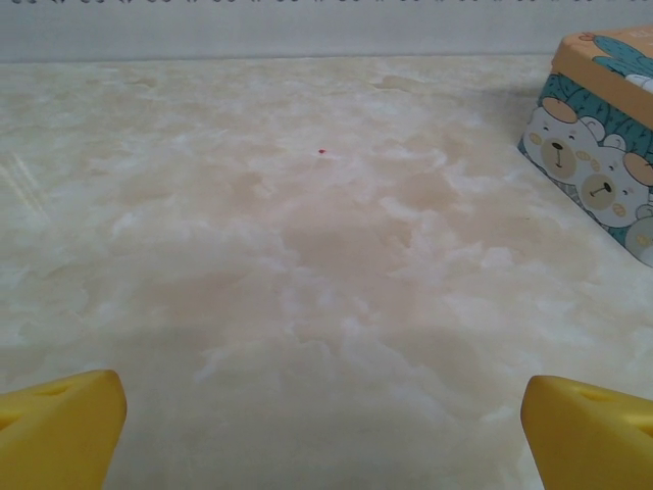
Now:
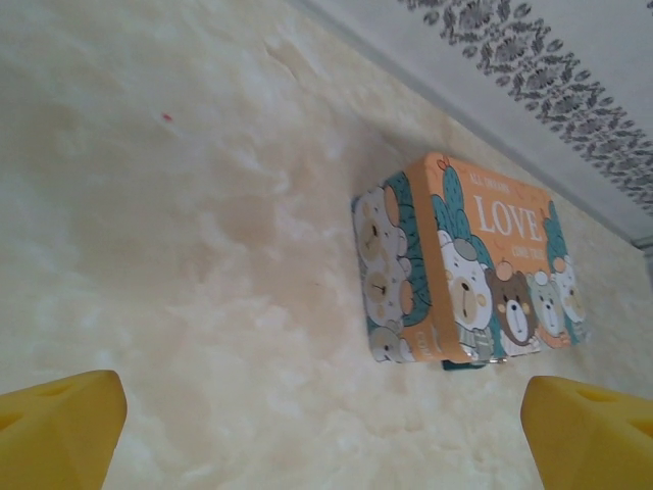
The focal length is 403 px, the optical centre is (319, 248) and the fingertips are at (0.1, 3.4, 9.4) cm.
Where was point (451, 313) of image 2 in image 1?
out of view
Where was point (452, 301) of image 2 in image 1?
out of view
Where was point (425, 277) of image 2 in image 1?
[646, 129]
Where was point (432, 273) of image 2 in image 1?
[650, 116]
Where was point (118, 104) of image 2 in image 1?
[285, 157]
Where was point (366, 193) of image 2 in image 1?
[527, 126]
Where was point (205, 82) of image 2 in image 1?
[339, 122]
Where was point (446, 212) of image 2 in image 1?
[623, 63]
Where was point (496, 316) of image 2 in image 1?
out of view
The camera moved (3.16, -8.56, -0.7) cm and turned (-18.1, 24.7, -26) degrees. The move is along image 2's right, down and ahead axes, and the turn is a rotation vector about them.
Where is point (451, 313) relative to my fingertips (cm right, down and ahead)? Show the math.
Match in image 1: out of view, so can't triangulate
Estimated depth ≈ 22.0 cm
Right of the camera = (x − centre x) × depth ÷ focal length = (451 − 319) × 22.0 ÷ 403 = 7.2 cm
Down from the camera = (y − centre y) × depth ÷ focal length = (313 − 248) × 22.0 ÷ 403 = 3.5 cm
From the fingertips = (right, down, depth) − fingertips = (7.2, 3.5, 22.0) − (0.1, 3.4, 9.4) = (7.1, 0.1, 12.6) cm
If I closed now, would that point be between the fingertips? no
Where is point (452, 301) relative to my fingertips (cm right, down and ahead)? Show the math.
Match in image 1: out of view, so can't triangulate
Estimated depth ≈ 22.0 cm
Right of the camera = (x − centre x) × depth ÷ focal length = (452 − 319) × 22.0 ÷ 403 = 7.3 cm
Down from the camera = (y − centre y) × depth ÷ focal length = (301 − 248) × 22.0 ÷ 403 = 2.9 cm
From the fingertips = (right, down, depth) − fingertips = (7.3, 2.9, 22.0) − (0.1, 3.4, 9.4) = (7.2, -0.5, 12.6) cm
If I closed now, would that point be between the fingertips? no
